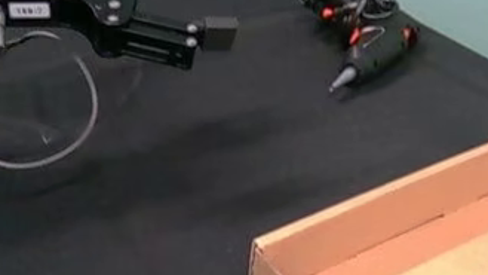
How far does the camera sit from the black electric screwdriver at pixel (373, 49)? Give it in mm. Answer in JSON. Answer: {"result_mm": 439}
